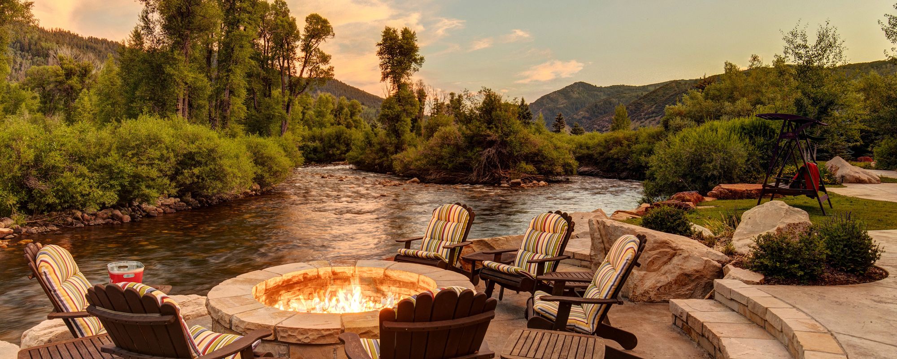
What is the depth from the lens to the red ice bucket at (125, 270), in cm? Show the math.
Opposite edges: (107, 271), (143, 270)
Physical span parallel to the image plane ≈ 32.6 cm
Span in the image = √((143 − 107)² + (271 − 270)²) = 36 px
Focal length ≈ 460 px
Distance = focal length × physical span ÷ span in the image = 460 × 32.6 ÷ 36 = 416.6 cm
